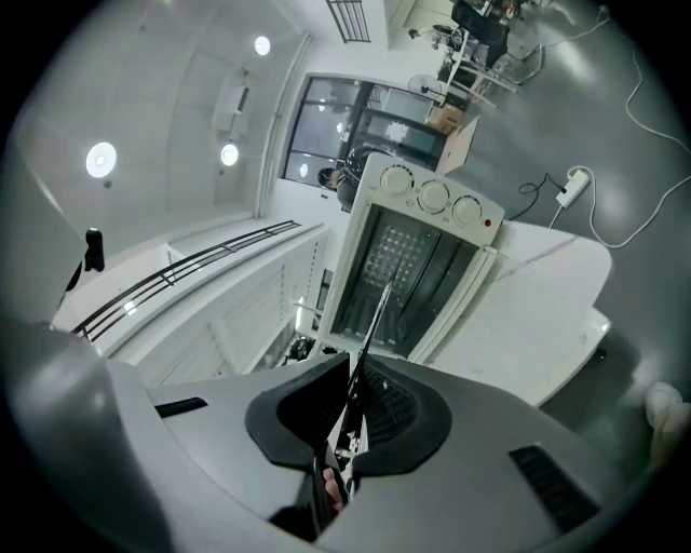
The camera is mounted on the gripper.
| range to the surface at [329, 297] | 0.33 m |
| range the surface at [430, 150] to the surface at [270, 225] | 4.87 m |
| the surface at [329, 297] distance from the surface at [242, 230] | 4.43 m |
| camera range to the surface at [242, 230] | 3.57 m |
| the surface at [270, 225]/the surface at [423, 145] closer to camera | the surface at [423, 145] |
| the surface at [348, 129] camera range | 3.45 m |
